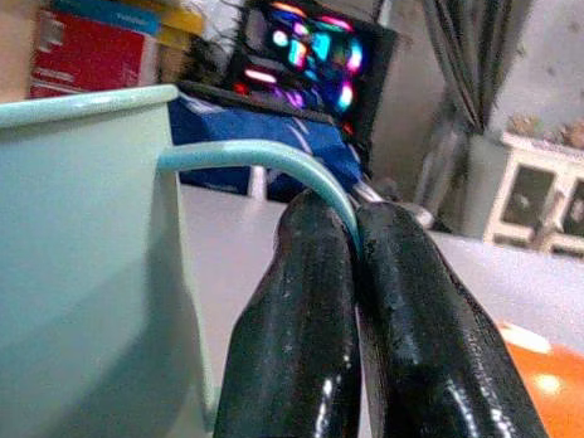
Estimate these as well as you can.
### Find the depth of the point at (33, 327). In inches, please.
3.2

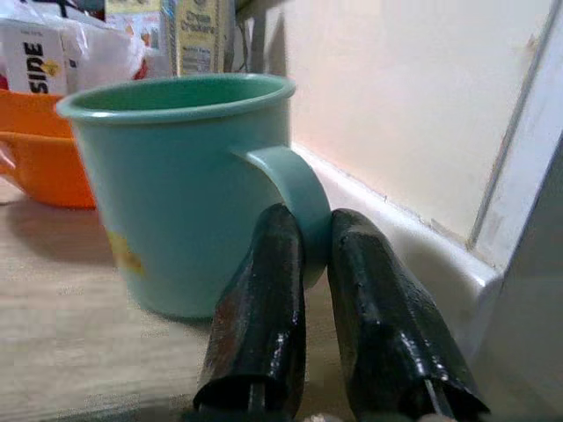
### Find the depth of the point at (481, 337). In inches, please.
5.1

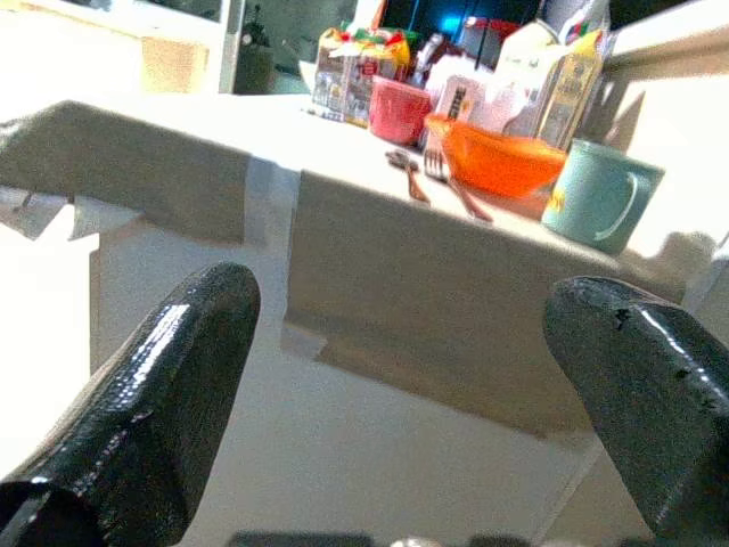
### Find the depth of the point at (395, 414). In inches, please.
17.9

